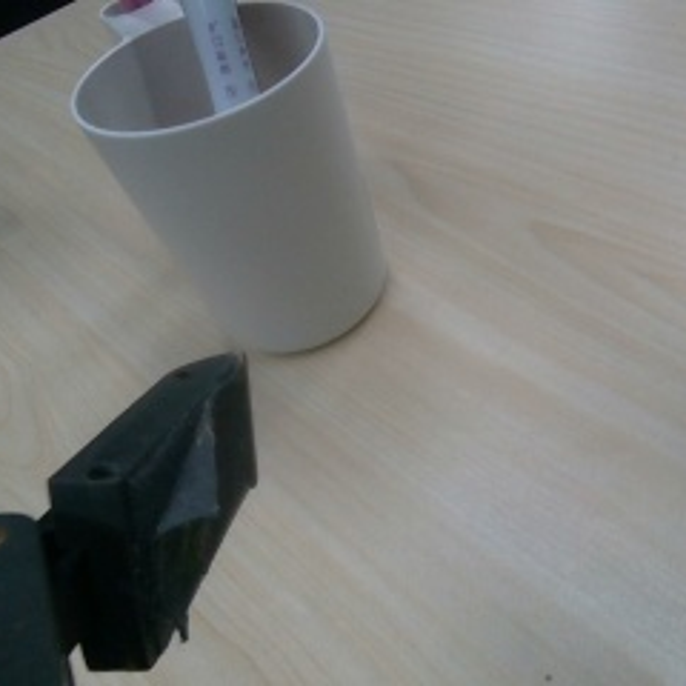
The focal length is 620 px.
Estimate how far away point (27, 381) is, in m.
0.25
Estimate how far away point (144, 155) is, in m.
0.16
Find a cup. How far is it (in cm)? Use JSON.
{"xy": [241, 184], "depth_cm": 17.4}
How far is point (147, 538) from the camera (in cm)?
6.7
